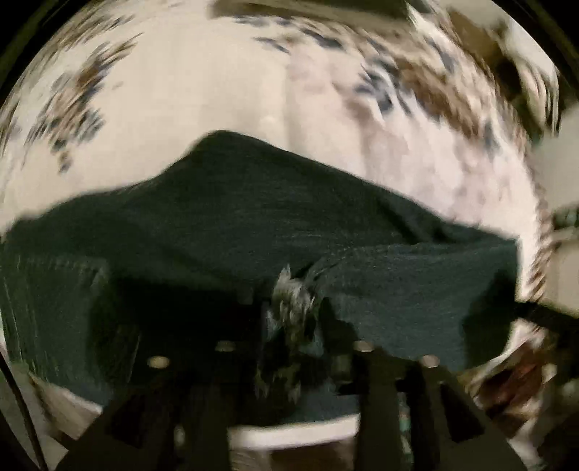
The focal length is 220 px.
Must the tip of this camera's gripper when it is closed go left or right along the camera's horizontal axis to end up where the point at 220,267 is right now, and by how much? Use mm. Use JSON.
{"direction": "left", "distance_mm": 39}

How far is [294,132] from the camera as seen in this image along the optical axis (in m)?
0.136

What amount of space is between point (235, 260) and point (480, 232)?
22.0 cm

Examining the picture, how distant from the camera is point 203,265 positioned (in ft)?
0.382

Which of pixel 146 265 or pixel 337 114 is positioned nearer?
pixel 146 265

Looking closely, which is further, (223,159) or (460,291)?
(460,291)

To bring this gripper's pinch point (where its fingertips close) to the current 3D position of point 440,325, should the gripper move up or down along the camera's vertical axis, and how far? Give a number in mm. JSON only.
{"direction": "down", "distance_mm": 33}

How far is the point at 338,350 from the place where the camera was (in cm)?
7.4

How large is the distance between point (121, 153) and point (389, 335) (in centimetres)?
23.7

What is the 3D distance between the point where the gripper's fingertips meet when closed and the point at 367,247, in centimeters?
5.7

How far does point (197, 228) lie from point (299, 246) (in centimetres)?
5.9

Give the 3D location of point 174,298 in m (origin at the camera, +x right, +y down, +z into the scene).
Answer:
(-0.066, 0.031, 0.111)

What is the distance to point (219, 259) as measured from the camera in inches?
4.67

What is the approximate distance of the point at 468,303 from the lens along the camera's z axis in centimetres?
15.0

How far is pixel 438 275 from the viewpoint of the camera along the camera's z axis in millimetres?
144

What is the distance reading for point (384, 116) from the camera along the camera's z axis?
147mm

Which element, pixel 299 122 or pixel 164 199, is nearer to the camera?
pixel 164 199

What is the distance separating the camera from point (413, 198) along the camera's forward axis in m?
0.148

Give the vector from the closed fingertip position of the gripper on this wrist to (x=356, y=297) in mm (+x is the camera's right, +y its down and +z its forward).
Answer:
(41, -1, 2)

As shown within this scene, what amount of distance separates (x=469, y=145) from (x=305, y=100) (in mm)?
183

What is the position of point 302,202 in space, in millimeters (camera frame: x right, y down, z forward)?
(6, -24, 130)

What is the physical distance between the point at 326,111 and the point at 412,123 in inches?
3.21

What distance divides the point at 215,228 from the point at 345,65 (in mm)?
182

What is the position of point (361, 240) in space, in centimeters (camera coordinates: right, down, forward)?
(4.4, -0.2, 13.4)

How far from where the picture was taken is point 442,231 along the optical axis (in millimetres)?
148
